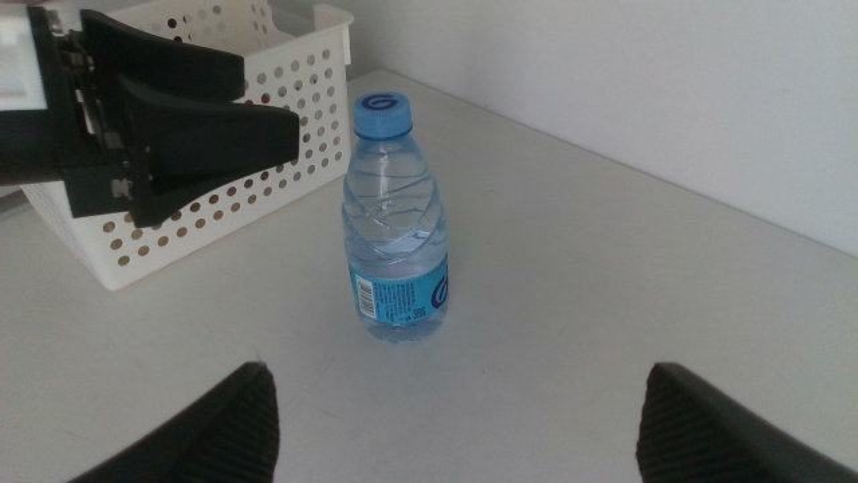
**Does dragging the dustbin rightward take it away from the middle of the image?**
no

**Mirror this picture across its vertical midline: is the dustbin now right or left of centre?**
right

